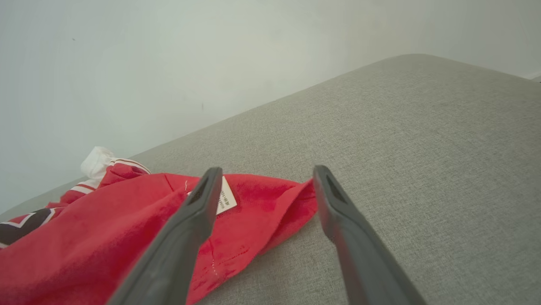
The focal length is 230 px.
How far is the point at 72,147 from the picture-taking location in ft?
2.042

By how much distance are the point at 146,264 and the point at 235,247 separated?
10.7 centimetres

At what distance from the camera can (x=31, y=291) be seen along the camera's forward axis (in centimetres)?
15.0

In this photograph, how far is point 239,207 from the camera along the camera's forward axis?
19.3 centimetres

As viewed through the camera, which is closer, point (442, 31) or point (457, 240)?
point (457, 240)

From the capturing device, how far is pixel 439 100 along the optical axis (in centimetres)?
25.8

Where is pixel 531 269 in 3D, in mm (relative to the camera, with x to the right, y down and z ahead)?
(144, 64, 110)

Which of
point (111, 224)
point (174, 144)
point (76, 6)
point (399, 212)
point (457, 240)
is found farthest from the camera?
point (76, 6)

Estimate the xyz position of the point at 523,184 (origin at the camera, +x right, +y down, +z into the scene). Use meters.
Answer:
(0.178, 0.022, 0.147)

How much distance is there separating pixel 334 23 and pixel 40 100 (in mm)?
734

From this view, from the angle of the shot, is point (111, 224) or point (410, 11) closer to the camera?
point (111, 224)

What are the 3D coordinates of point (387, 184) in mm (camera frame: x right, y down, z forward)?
(98, 27, 186)

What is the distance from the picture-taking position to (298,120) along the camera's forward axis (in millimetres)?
320

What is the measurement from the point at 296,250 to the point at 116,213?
16.1 centimetres

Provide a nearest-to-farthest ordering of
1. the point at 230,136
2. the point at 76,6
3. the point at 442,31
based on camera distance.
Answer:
the point at 230,136, the point at 76,6, the point at 442,31

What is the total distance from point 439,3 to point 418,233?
24.89 inches

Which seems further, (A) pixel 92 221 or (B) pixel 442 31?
(B) pixel 442 31

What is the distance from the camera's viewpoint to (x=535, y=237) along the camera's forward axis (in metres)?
0.120

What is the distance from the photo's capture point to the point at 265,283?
6.16 inches

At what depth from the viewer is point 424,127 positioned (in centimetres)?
22.6

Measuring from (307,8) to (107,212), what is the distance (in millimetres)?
544

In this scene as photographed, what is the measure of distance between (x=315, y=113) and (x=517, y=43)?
69.1cm

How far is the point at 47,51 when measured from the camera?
52.1cm
